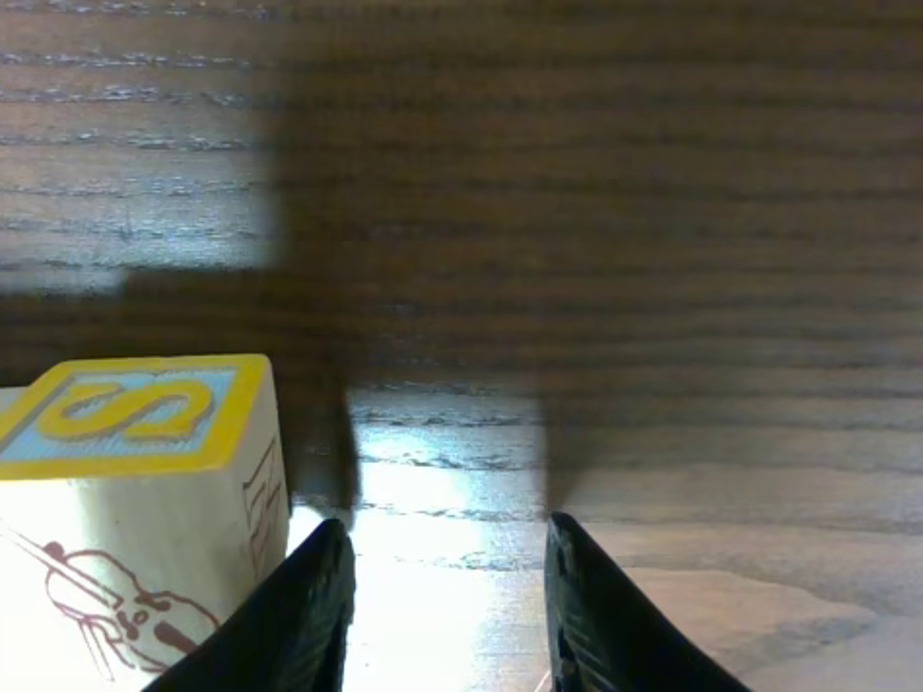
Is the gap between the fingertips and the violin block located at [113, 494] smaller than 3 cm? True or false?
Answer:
false
